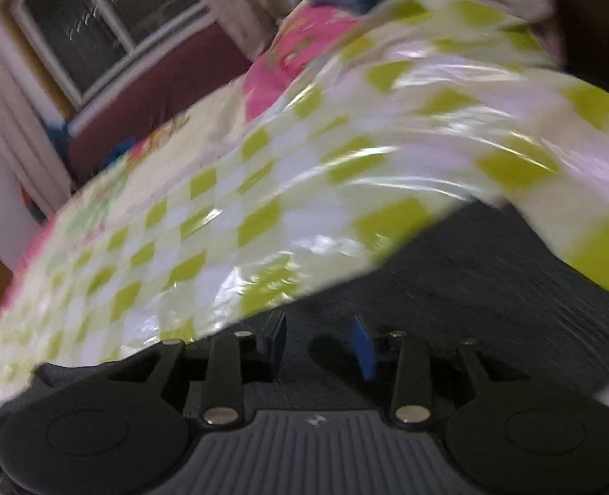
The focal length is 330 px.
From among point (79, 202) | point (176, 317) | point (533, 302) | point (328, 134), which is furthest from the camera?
point (79, 202)

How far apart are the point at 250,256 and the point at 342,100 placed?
9.56 inches

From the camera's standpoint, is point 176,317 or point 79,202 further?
point 79,202

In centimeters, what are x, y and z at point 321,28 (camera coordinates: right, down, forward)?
(2.9, -41.4, 51.5)

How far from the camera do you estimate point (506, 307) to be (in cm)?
15.0

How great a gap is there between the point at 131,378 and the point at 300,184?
28.1 centimetres

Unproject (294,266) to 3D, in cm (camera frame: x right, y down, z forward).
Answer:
(-0.8, 1.5, 25.4)

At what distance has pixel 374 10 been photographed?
37.8 cm

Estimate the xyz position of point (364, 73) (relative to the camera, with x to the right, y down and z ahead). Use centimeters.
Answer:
(7.7, -22.8, 37.8)

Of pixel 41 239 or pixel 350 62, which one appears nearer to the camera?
pixel 350 62

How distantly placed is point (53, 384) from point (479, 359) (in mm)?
404

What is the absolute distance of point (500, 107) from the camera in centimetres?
22.4

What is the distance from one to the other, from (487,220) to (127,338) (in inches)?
14.11

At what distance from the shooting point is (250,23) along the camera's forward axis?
159.5 centimetres

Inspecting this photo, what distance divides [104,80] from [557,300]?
106.21 inches

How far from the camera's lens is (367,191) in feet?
0.877

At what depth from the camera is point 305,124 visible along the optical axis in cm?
43.2

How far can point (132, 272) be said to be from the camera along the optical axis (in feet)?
1.422

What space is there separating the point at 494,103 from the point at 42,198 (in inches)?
114.09

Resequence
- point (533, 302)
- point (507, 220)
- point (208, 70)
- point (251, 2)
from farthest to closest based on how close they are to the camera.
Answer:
point (208, 70), point (251, 2), point (507, 220), point (533, 302)

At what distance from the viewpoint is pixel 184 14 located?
1668mm

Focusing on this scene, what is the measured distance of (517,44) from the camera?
297 millimetres
